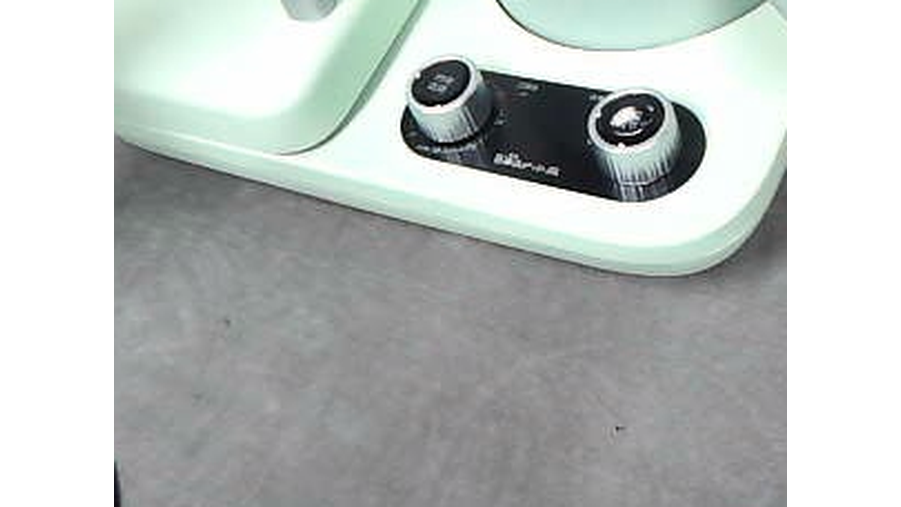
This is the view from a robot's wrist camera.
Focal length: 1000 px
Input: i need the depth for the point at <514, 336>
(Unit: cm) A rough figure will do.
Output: 43
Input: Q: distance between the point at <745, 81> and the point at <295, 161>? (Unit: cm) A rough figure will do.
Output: 20
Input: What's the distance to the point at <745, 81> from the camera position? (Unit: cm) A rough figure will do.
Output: 39
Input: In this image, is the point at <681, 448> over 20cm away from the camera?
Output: Yes
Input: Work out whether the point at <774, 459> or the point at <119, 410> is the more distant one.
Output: point at <119, 410>
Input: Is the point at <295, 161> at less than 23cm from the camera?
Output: No
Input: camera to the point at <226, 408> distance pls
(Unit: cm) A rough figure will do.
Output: 46
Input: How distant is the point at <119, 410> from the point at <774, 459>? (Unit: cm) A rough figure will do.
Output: 30
